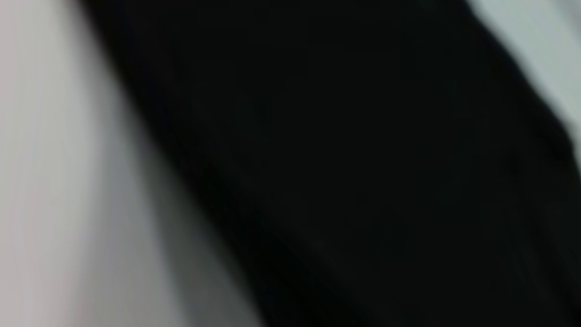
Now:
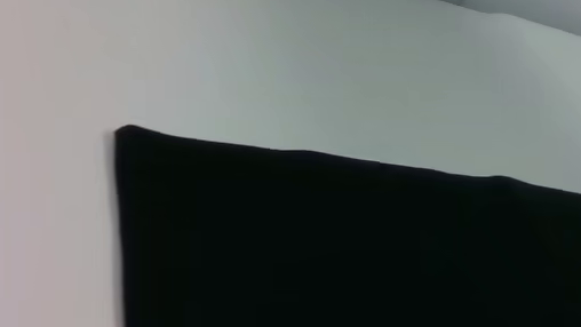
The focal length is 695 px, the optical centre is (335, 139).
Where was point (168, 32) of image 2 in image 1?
out of view
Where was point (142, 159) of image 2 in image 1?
out of view
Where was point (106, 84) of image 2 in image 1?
out of view
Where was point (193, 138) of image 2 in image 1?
out of view
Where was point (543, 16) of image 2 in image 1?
out of view
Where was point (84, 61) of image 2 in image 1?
out of view
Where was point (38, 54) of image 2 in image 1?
out of view
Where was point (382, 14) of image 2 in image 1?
out of view
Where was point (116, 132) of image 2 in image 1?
out of view
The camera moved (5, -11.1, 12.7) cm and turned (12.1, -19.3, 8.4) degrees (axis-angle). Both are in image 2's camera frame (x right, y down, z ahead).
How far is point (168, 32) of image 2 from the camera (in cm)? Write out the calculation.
Match in image 1: out of view, so can't triangulate
Estimated depth ≈ 50.9 cm
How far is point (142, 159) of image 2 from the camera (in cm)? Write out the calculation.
Match in image 1: out of view, so can't triangulate
Estimated depth ≈ 37.8 cm
